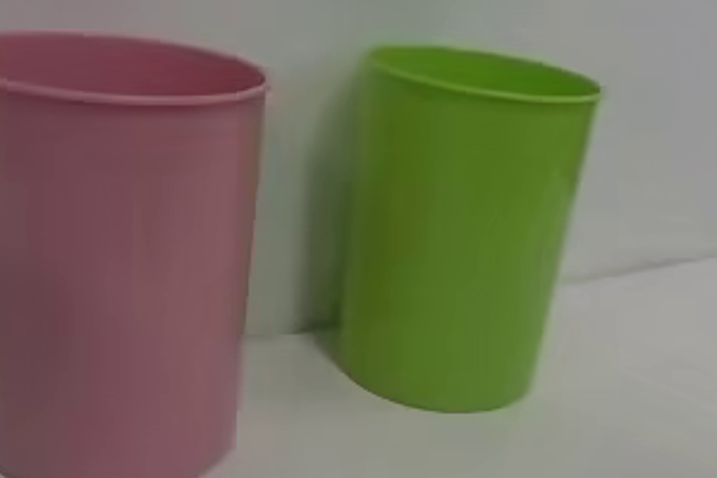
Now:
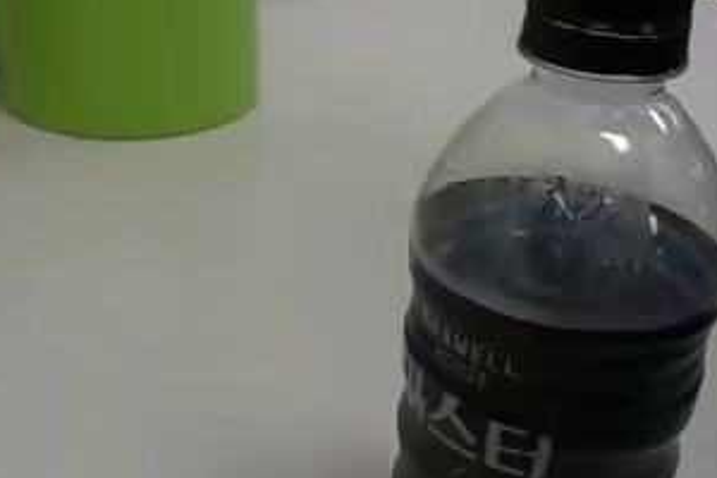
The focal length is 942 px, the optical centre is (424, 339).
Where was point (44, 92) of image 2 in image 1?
[372, 360]
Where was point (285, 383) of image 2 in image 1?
out of view
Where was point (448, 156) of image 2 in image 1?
out of view
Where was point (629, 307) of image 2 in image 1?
out of view
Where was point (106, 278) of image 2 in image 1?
out of view
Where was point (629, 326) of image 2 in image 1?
out of view
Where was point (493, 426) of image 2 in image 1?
out of view
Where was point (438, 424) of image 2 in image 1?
out of view
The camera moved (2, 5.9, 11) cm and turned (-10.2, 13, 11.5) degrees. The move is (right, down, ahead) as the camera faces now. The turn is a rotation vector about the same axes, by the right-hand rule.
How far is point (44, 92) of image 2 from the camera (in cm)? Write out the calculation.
Same point in image 1: (372, 360)
Lens distortion: small
Corrected for the turn = (372, 360) rotated by (10.2, -13, -11.5) degrees = (138, 222)
Disparity in y = 222 - 92 = 130 px
Pixels from centre = 222 - 339 = -117 px
Depth = (focal length * move down - pixels from centre * move ahead) / disparity = (942 * 5.9 - (-117) * 11) / 130 = (5557.8 - (-1287)) / 130 = 6844.8 / 130 = 52.7 cm
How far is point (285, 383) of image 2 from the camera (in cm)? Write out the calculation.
Same point in image 1: out of view, so can't triangulate
Depth by eye ≈ 35.0 cm
